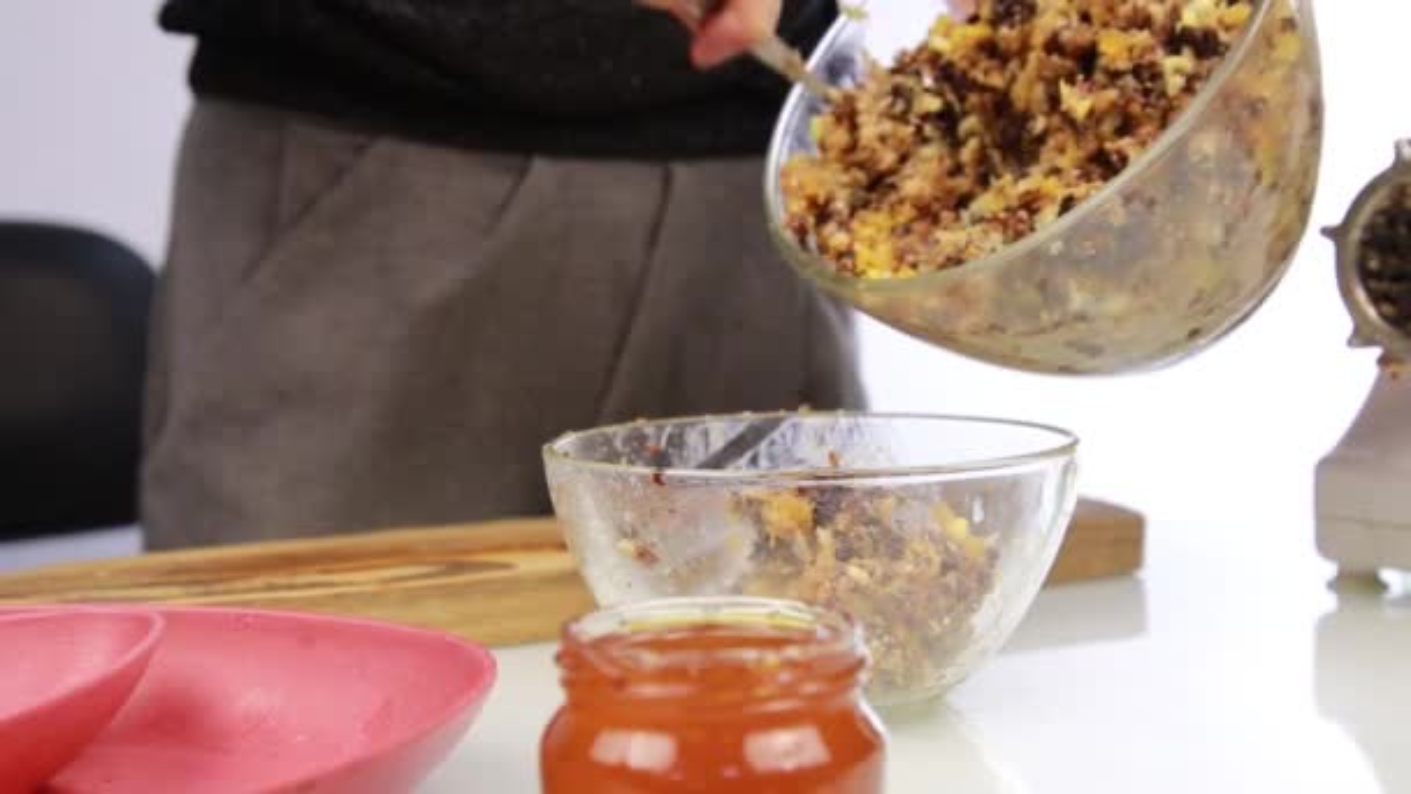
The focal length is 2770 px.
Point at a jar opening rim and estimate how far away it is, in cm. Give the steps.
Position in the image: (720, 614)
Endpoints: (565, 630), (859, 634)
Apparent size = sqrt((859 - 565)**2 + (634 - 630)**2) = 294 px
Physical size ~ 8.4 cm
Depth = focal length * physical size / apparent size = 2770 * 8.4 / 294 = 79.1 cm
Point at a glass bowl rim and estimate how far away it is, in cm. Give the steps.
Position in the image: (822, 477)
Endpoints: (544, 453), (1077, 444)
Apparent size = sqrt((1077 - 544)**2 + (453 - 444)**2) = 533 px
Physical size ~ 18.9 cm
Depth = focal length * physical size / apparent size = 2770 * 18.9 / 533 = 98.2 cm
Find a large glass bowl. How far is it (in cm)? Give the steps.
Position in the image: (827, 525)
Endpoints: (553, 493), (1059, 544)
Apparent size = sqrt((1059 - 553)**2 + (544 - 493)**2) = 509 px
Physical size ~ 17.6 cm
Depth = focal length * physical size / apparent size = 2770 * 17.6 / 509 = 95.8 cm
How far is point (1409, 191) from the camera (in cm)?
108.8
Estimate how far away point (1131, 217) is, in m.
0.999
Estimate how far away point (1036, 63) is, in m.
1.080
